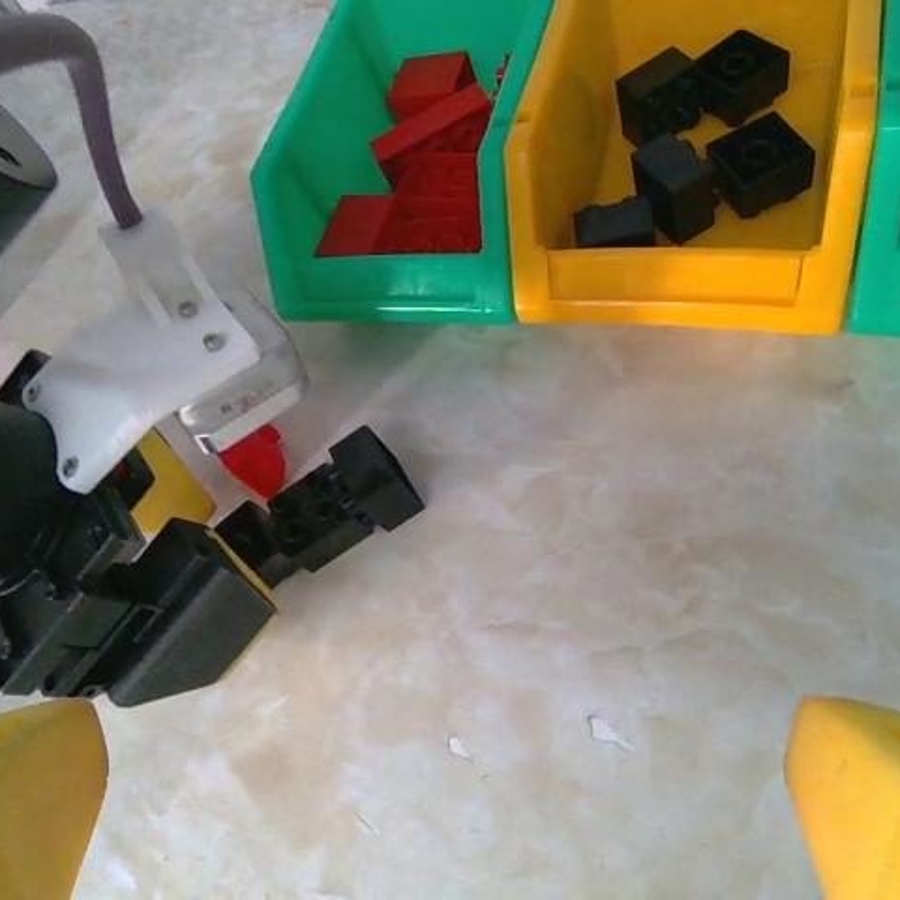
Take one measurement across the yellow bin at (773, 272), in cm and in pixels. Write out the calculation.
Physical span ~ 12.0 cm
Opposite edges: (506, 153), (866, 167)
Apparent span = sqrt((866 - 506)**2 + (167 - 153)**2) = 360 px
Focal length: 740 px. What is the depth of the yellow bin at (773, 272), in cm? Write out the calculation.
Distance from the camera = focal length * physical span / apparent span = 740 * 12.0 / 360 = 24.7 cm
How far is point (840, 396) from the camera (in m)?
0.274
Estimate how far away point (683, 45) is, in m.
0.349
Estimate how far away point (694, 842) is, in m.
0.227
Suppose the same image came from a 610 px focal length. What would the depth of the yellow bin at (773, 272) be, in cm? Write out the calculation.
Distance from the camera = focal length * physical span / apparent span = 610 * 12.0 / 360 = 20.3 cm
